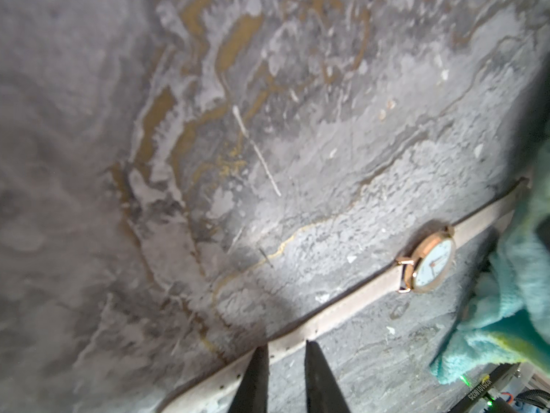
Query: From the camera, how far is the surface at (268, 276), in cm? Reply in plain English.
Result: The range from the camera to the surface at (268, 276) is 8.0 cm.
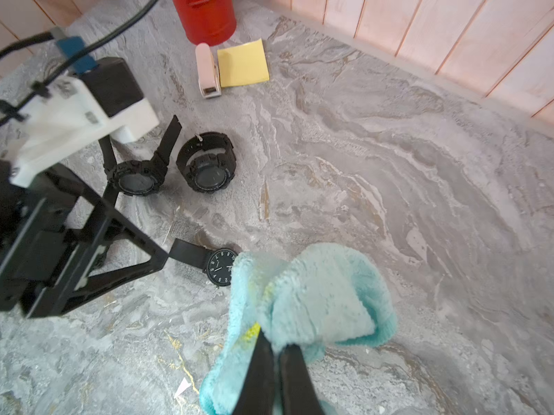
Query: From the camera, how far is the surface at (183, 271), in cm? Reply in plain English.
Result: The range from the camera to the surface at (183, 271) is 27.9 cm.
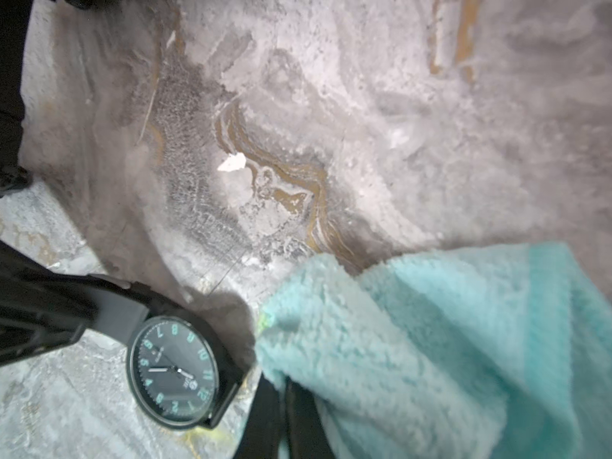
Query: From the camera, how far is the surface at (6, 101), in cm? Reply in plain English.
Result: The range from the camera to the surface at (6, 101) is 10.9 cm.
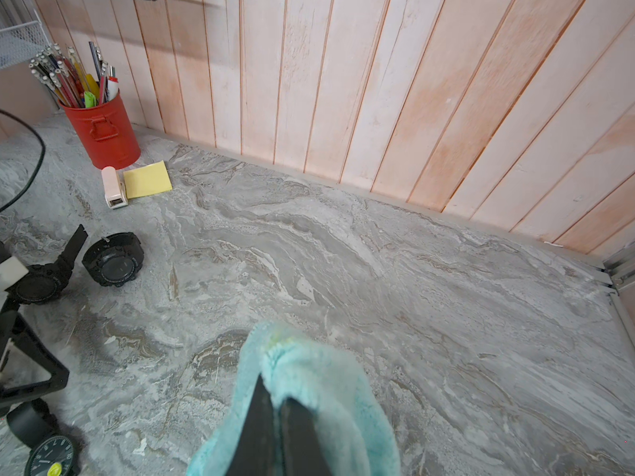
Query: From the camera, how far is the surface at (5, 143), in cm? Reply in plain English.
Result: The range from the camera to the surface at (5, 143) is 46.6 cm.
